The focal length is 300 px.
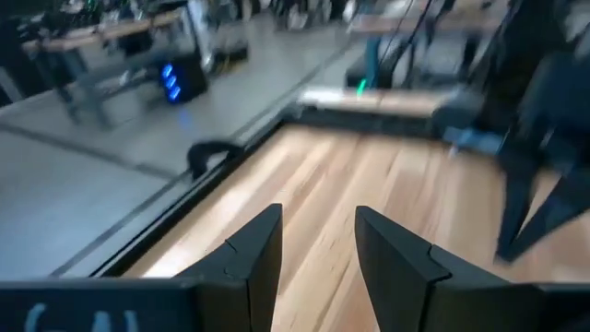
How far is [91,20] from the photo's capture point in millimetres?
2691

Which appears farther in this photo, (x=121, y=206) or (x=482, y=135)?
(x=121, y=206)

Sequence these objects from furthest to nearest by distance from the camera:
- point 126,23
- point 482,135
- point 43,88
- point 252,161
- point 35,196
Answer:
point 43,88
point 126,23
point 35,196
point 252,161
point 482,135

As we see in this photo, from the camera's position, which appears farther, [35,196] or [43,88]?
[43,88]

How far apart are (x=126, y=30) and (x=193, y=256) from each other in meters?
3.10

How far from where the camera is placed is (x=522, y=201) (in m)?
0.21

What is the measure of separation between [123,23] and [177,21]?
0.74 metres

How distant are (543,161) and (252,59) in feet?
13.62

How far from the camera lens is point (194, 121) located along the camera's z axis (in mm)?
2629

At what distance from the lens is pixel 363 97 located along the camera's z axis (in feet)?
2.03

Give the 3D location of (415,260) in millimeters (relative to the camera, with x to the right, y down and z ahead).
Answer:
(27, 20, 67)

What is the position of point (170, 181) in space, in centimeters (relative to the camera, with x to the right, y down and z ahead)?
(-80.9, 7.5, 189.7)

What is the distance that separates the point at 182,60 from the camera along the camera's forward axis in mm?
2919

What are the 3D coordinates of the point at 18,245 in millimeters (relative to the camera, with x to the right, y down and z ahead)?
(-1486, 407, 1581)

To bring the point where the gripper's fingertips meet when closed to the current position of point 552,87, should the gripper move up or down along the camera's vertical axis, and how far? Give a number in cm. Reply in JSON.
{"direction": "up", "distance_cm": 7.1}

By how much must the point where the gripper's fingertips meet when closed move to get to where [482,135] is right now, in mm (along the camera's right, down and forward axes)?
(136, -46, 125)

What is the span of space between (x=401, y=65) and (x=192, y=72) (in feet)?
6.87

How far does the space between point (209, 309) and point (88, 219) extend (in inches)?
80.37

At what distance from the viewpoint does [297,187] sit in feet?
1.39

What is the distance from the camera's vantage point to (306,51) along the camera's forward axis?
3.90 meters

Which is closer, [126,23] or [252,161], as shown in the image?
[252,161]

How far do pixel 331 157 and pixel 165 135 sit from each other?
7.706 ft

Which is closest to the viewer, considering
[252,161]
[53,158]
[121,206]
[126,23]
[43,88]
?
[252,161]

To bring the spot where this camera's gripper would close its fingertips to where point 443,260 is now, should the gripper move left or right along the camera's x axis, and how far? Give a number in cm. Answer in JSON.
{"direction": "right", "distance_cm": 2.3}

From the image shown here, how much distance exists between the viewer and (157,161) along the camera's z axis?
84.01 inches

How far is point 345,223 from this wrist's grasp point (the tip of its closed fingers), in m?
0.25

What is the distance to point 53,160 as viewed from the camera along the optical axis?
2.38 meters
